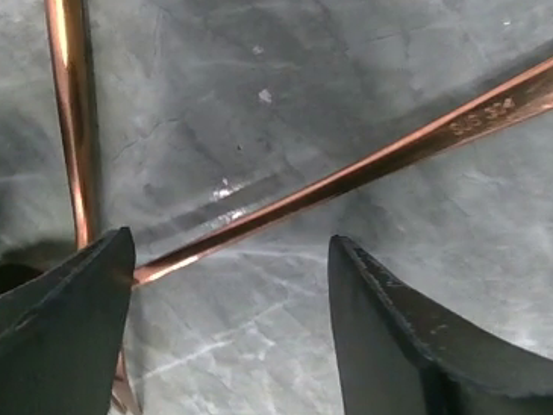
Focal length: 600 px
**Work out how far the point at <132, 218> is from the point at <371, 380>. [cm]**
Somewhere around 9 cm.

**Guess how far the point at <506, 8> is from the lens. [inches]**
5 in from the camera.

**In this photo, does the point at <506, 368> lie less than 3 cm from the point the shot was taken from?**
no

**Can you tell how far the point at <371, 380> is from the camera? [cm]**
That's 10 cm.

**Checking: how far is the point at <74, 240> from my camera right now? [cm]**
Close to 16 cm.

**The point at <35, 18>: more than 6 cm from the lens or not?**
yes

